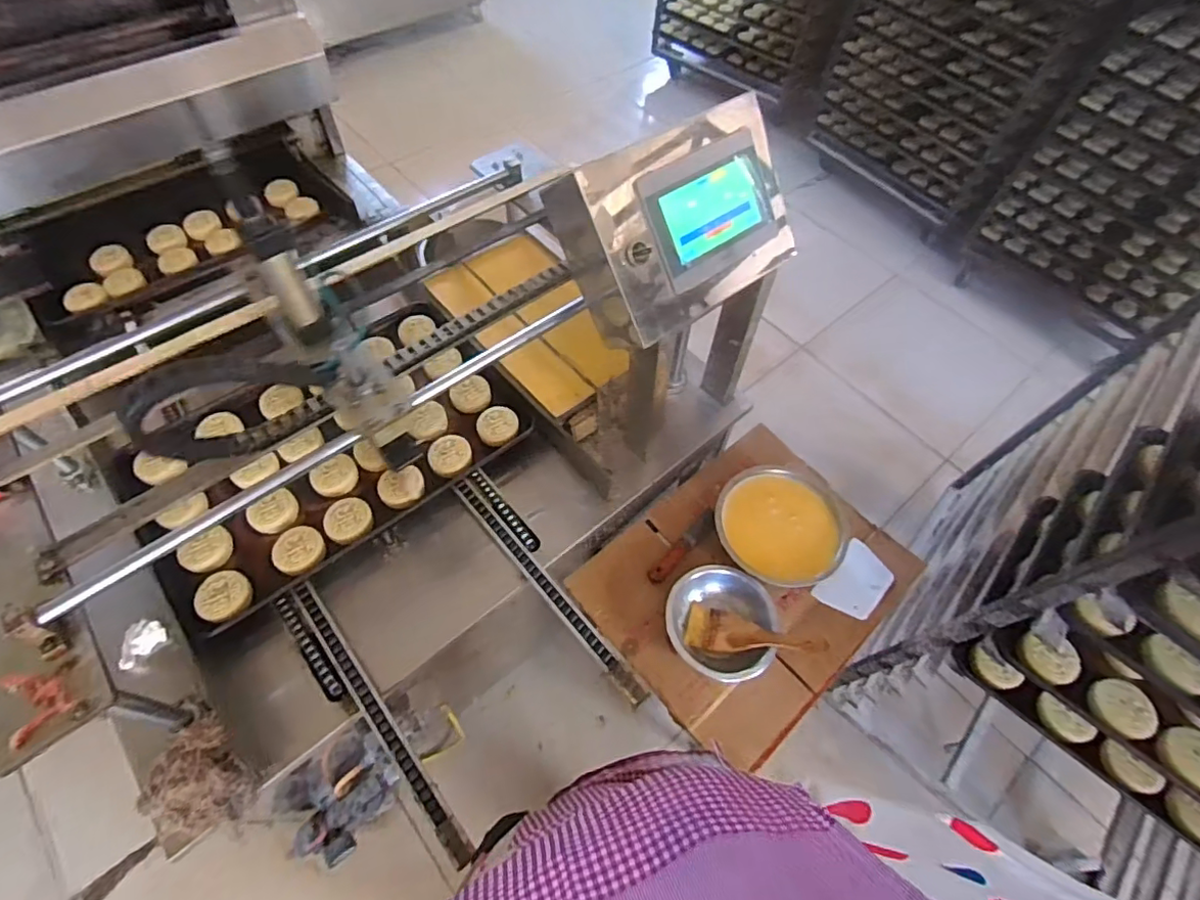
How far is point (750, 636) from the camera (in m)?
0.94
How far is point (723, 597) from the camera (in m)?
0.95
